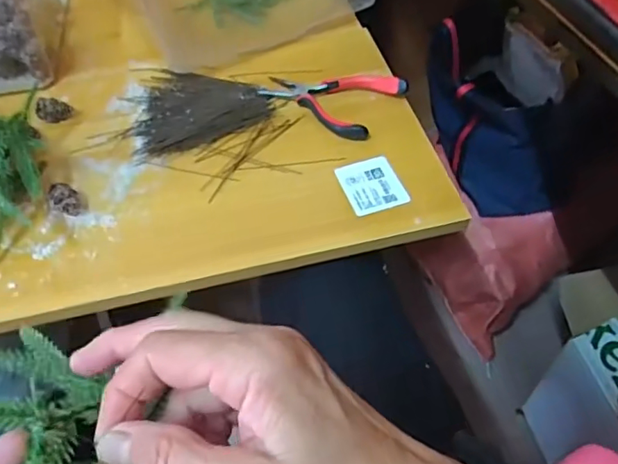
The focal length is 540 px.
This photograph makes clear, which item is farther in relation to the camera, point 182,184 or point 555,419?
point 555,419

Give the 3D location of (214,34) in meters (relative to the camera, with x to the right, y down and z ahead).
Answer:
(-0.106, -0.222, 0.610)

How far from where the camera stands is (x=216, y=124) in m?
0.530

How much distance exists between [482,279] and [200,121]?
509 mm

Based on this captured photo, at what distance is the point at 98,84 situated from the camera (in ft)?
1.924

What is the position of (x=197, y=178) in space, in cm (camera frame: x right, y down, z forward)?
(-10.0, -4.8, 48.7)

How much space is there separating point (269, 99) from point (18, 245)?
266mm

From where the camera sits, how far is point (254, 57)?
1.950 ft

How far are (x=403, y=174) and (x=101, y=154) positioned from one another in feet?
0.934

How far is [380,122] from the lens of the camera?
0.520 meters

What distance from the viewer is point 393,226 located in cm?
45.1

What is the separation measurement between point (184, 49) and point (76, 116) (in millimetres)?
134

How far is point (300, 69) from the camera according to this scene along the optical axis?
0.574 m

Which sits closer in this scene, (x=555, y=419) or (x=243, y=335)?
(x=243, y=335)

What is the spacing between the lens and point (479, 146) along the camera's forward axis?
2.407ft

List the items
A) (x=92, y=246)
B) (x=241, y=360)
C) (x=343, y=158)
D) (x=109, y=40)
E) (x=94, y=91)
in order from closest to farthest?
(x=241, y=360) → (x=92, y=246) → (x=343, y=158) → (x=94, y=91) → (x=109, y=40)

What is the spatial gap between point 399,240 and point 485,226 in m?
0.424

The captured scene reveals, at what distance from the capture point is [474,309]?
85.0 cm

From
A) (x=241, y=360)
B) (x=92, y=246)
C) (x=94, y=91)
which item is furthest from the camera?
(x=94, y=91)

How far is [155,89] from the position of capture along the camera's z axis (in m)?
0.572

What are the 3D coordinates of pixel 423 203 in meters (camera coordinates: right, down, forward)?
(0.097, -0.024, 0.462)

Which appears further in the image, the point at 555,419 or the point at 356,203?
the point at 555,419

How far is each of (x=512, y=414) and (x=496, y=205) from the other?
1.106ft
